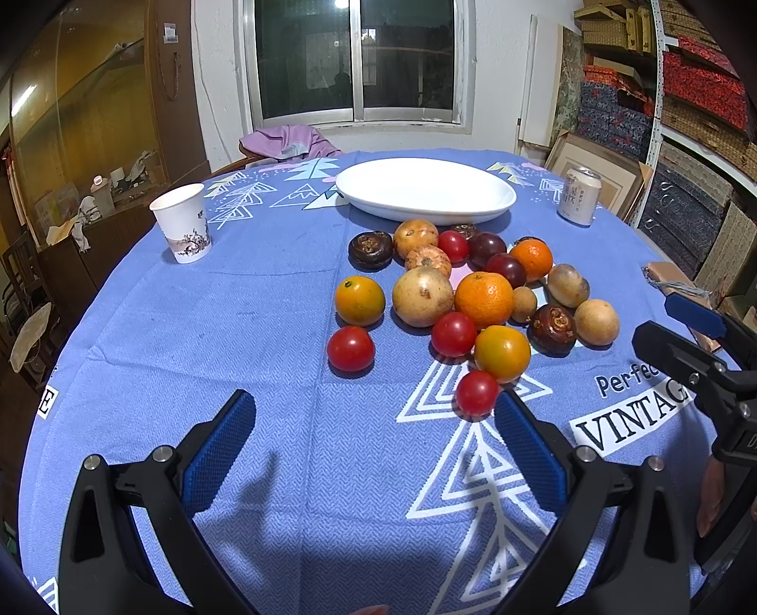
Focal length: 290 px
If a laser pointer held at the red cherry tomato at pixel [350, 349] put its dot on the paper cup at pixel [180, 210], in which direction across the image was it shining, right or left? left
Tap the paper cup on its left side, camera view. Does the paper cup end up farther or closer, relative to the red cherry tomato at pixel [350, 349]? closer
